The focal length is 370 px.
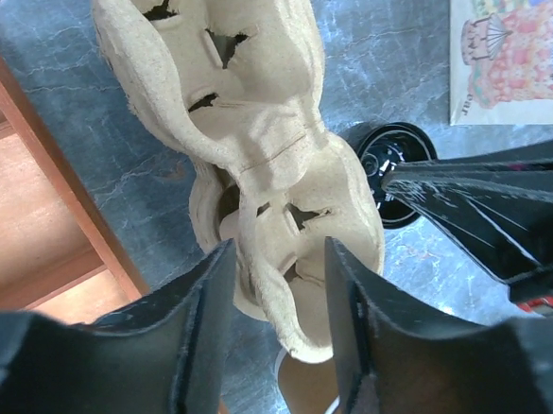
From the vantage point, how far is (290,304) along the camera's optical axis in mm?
168

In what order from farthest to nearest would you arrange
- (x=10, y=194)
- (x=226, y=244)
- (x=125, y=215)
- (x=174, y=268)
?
(x=174, y=268)
(x=125, y=215)
(x=10, y=194)
(x=226, y=244)

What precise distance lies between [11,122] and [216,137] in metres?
0.098

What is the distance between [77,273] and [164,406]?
0.557 feet

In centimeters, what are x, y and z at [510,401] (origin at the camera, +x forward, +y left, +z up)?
(3.0, -2.0, -1.6)

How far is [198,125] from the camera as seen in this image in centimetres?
18.0

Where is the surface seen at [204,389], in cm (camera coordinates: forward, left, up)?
(8.4, 1.6, -4.2)

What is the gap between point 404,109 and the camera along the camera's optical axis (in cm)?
32.6

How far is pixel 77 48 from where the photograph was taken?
22.0 centimetres

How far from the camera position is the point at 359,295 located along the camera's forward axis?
9.0cm

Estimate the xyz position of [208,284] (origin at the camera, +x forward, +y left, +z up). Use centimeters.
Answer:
(9.9, 1.8, -2.1)

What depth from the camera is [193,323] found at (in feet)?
0.251

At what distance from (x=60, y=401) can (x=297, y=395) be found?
0.271m

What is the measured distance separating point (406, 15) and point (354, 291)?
29.9cm

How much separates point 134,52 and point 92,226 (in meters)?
0.101

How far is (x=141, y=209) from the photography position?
9.95 inches

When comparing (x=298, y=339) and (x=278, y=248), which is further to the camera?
(x=278, y=248)

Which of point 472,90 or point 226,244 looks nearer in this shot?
point 226,244

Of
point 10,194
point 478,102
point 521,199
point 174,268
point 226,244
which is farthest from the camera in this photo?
point 478,102

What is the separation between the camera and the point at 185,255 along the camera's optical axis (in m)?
0.271

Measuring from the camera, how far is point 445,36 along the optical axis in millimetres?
331

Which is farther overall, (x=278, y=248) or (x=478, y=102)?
(x=478, y=102)

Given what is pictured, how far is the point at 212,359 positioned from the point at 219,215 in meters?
0.113
